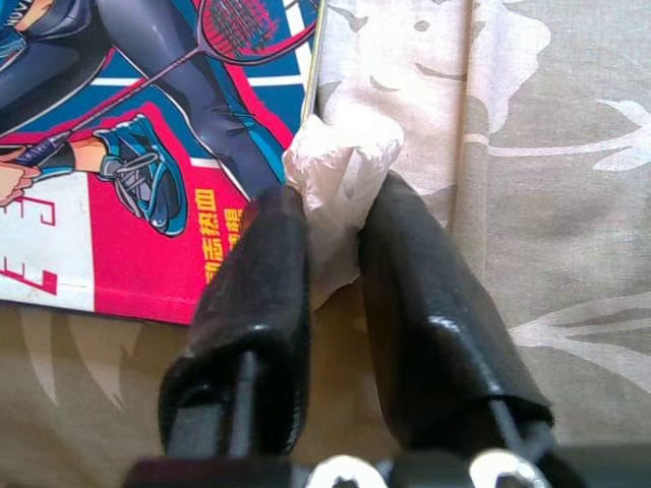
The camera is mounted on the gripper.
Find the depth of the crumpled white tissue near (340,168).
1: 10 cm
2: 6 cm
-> 1
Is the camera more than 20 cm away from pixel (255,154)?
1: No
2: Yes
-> 1
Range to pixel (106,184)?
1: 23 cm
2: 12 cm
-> 2
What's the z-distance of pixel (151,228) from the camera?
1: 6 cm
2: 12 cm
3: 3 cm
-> 2
